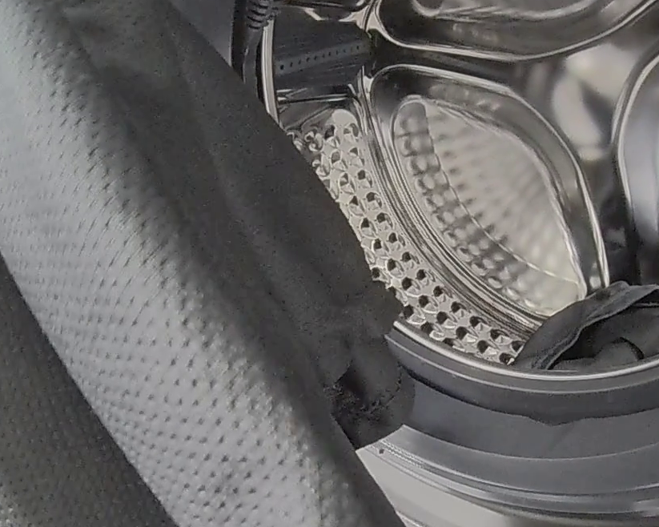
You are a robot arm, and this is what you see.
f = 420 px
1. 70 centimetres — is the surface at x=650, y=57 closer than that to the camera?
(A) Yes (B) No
(A)
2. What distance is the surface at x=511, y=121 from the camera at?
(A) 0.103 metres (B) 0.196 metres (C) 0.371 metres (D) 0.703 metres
(C)
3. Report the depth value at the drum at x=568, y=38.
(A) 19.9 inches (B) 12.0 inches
(B)
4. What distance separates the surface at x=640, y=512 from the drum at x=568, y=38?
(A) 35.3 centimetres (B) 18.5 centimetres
(A)
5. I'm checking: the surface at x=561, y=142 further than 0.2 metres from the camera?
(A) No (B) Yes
(B)
